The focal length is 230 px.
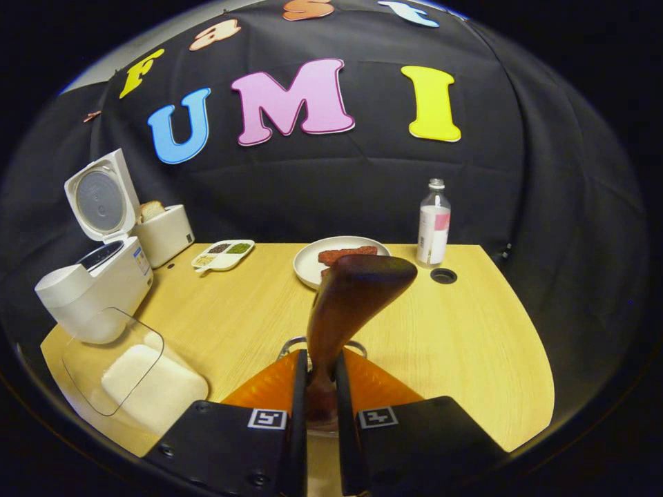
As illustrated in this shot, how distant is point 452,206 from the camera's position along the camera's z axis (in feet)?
1.885

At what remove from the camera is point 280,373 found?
103 millimetres

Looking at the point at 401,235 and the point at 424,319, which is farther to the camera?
the point at 401,235

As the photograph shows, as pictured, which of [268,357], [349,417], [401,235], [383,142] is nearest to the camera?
[349,417]

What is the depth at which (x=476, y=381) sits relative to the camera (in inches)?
6.67

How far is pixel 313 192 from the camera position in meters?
0.628

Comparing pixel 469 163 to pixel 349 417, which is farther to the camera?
pixel 469 163

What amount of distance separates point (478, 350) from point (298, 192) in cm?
61.4

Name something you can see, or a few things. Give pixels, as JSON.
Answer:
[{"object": "wooden spoon", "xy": [353, 304]}]

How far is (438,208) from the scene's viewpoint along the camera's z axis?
0.353m

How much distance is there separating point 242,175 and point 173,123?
1.386 feet

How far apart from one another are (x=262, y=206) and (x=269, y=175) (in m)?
0.117

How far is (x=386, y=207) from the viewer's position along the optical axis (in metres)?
0.615

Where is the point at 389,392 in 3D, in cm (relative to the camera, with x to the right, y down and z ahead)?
(2.9, 7.8, 8.2)

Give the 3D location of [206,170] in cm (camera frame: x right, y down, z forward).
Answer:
(-43.0, -31.0, 63.6)

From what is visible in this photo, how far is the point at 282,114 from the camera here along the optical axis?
0.516 metres

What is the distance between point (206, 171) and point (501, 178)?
0.959 m

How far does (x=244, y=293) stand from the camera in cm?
40.4
